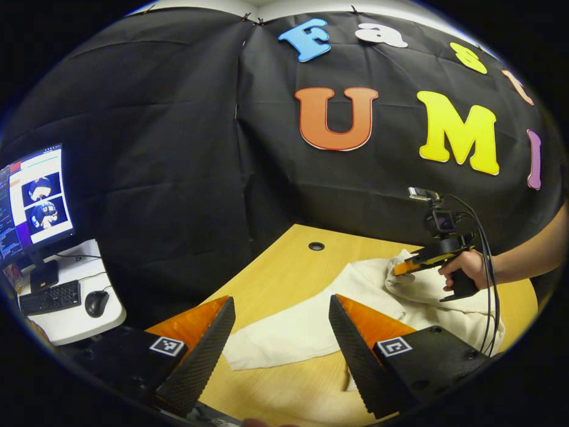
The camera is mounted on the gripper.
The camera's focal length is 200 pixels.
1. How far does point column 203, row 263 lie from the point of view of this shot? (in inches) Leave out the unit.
29.9
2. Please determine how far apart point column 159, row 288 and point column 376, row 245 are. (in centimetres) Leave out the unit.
88.1
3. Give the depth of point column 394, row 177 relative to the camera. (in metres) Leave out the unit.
0.573
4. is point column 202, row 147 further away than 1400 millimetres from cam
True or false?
false
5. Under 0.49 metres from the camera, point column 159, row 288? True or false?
false
